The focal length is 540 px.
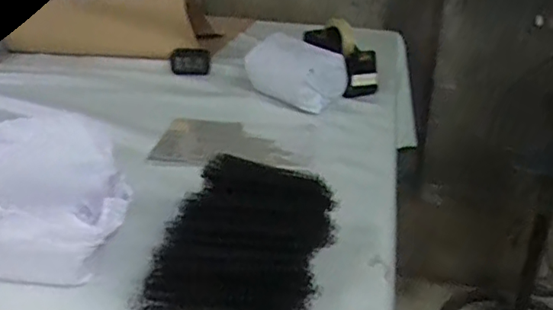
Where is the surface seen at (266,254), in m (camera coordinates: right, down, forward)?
(-0.010, 0.105, 0.575)

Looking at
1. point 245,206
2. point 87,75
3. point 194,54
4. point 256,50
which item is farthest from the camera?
point 87,75

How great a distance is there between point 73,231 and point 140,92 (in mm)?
830

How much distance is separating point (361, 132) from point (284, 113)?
170 mm

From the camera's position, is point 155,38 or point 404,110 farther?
point 404,110

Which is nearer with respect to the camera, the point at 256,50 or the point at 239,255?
the point at 239,255

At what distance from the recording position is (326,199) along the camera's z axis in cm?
66.7

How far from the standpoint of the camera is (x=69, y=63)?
4.552 ft

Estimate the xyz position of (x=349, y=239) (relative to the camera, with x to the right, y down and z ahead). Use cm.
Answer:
(9.0, 10.4, 66.5)

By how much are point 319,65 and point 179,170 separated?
13.69 inches

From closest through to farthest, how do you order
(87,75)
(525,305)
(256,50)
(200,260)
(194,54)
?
(200,260), (256,50), (194,54), (87,75), (525,305)

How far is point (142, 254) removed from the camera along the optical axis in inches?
24.91

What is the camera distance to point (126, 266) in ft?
2.02

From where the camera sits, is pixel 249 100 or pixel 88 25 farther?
pixel 88 25

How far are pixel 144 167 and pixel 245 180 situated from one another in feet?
0.86

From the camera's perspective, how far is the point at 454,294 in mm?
1700

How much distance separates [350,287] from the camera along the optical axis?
1.942ft

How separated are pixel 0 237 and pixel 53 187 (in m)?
0.14

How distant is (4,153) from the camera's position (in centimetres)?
69.0

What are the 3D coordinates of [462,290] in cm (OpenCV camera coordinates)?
(58.2, 42.5, 170.3)

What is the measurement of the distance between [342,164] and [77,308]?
1.670ft

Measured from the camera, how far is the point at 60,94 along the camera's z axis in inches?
55.10

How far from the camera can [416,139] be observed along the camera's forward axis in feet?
5.94
